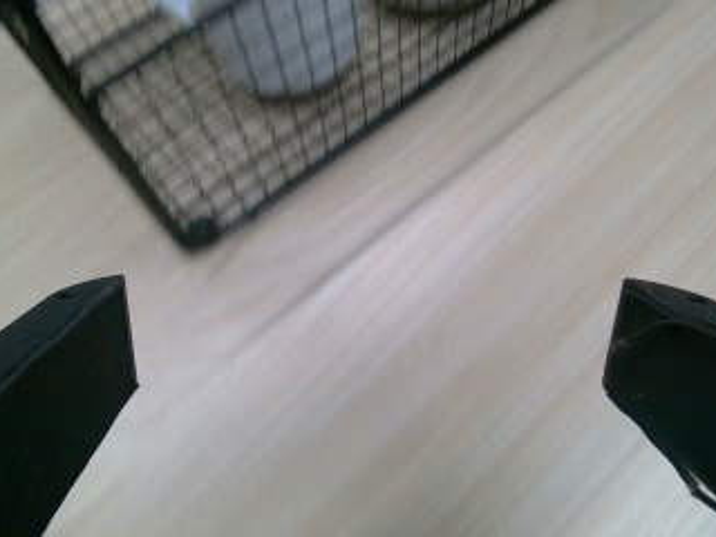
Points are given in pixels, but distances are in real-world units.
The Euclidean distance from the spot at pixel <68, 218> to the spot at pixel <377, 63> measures 7.7 inches.
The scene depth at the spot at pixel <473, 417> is 7.2 inches.
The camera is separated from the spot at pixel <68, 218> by 10.0 inches.
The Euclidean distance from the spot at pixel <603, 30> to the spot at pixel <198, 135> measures 9.4 inches.
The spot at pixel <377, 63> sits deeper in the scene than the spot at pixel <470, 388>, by 3.8 inches.
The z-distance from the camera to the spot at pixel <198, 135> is 10.7 inches.
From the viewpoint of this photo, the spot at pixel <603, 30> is 11.2 inches away.
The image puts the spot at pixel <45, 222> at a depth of 10.0 inches.
